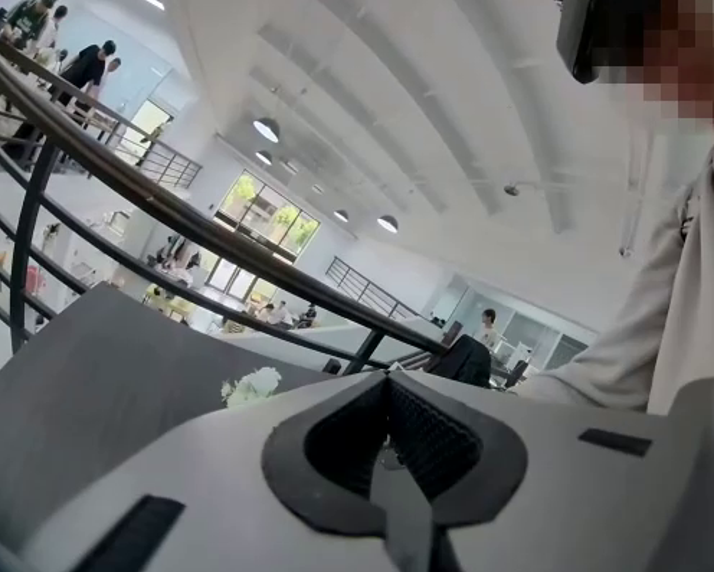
1. I want to know how far point x=458, y=365 is from the camera.
That's 93 cm.
2. Point x=534, y=209 or point x=356, y=104: which one is farther away from the camera?
Point x=356, y=104 is more distant.
3. Which has the larger depth value, point x=327, y=72 or point x=343, y=133?
It would be point x=343, y=133.
4. Which is farther away in this picture, point x=318, y=252 or point x=412, y=310?
point x=318, y=252
